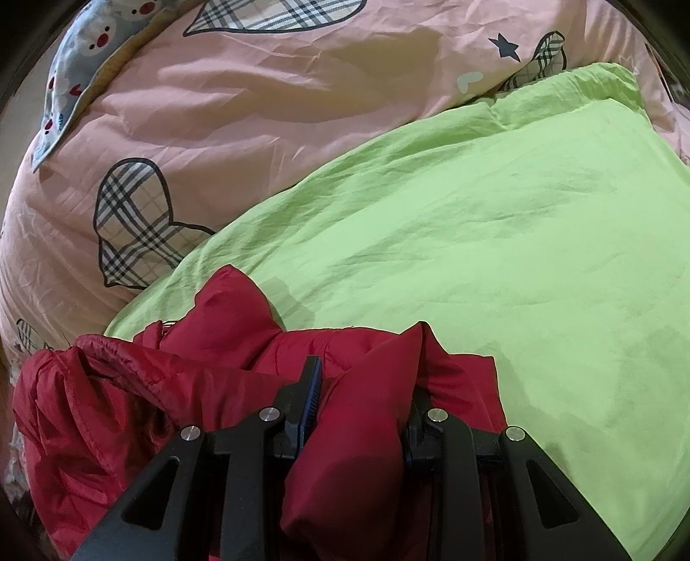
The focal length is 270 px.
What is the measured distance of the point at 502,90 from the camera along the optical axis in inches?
7.69

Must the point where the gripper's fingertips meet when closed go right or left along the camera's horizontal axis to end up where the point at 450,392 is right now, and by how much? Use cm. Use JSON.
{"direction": "right", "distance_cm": 4.2}

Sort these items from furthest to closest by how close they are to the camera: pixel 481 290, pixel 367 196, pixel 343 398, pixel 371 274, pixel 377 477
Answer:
pixel 367 196
pixel 371 274
pixel 481 290
pixel 343 398
pixel 377 477

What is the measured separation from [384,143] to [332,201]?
7.6 cm

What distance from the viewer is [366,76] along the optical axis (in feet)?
0.606

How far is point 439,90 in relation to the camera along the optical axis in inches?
7.68

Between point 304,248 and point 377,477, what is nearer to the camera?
point 377,477

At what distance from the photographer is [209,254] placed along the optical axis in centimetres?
24.7

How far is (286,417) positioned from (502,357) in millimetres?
105

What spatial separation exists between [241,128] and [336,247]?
147mm

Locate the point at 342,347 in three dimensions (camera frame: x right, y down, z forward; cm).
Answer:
(-0.3, 2.8, 14.0)

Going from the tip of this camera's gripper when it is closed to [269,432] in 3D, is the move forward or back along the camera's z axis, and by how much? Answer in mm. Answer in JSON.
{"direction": "back", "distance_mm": 57}

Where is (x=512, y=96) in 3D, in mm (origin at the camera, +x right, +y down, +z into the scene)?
(181, -219, 189)

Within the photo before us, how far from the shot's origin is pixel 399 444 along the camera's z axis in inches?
2.84

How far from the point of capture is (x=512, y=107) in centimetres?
19.1

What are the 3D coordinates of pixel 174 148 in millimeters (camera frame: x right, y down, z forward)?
(-166, -139, 183)

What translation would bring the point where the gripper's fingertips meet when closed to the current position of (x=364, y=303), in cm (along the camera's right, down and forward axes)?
(0.9, -3.1, 4.0)

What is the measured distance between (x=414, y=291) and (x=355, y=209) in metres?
0.098

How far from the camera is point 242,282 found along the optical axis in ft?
0.616

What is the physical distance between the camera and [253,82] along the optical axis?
170mm

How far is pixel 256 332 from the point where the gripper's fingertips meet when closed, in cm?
7.6

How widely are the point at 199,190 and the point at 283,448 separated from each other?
9.70 inches

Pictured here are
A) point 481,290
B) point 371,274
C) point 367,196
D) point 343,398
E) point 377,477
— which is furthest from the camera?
point 367,196

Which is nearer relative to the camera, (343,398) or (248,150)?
(343,398)

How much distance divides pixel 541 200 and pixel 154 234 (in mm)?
364

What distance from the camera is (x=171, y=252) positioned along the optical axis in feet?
0.833

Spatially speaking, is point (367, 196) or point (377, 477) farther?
point (367, 196)
